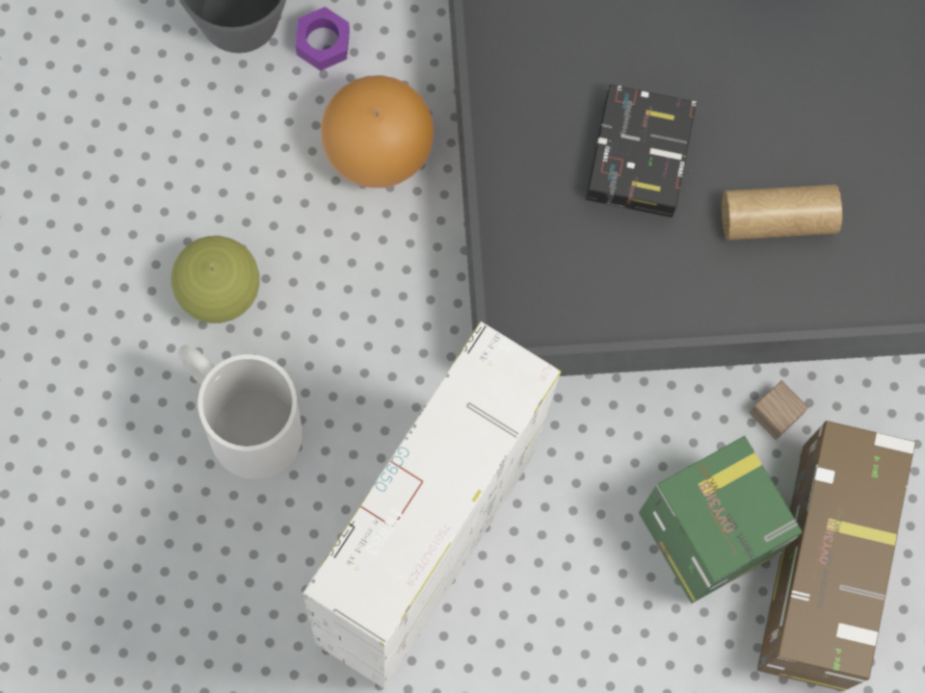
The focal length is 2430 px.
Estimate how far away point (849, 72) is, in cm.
183.8
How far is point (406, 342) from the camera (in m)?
1.78
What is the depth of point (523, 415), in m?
1.47
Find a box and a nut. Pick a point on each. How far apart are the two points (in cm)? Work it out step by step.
Box: at (431, 505), depth: about 145.7 cm
Nut: at (318, 22), depth: about 182.3 cm
Offset across the image: about 35.1 cm
Depth offset = 182.3 - 145.7 = 36.6 cm
Straight-line distance = sqrt(offset across the image^2 + depth offset^2) = sqrt(35.1^2 + 36.6^2) = 50.7 cm
